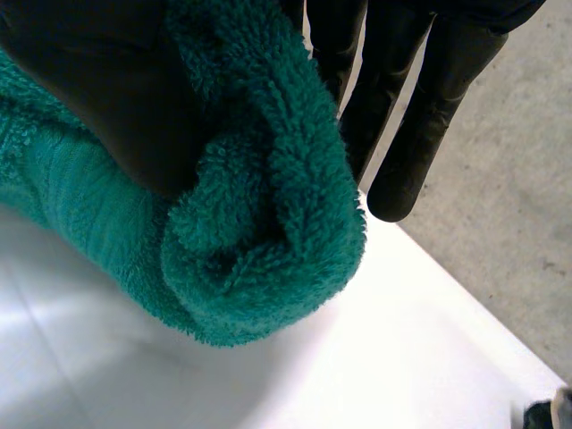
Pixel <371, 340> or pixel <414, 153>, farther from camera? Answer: pixel <371, 340>
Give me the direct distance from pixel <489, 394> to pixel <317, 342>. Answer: approx. 203 mm
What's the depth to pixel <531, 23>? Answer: approx. 486 mm
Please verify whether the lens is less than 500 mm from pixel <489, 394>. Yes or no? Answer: yes
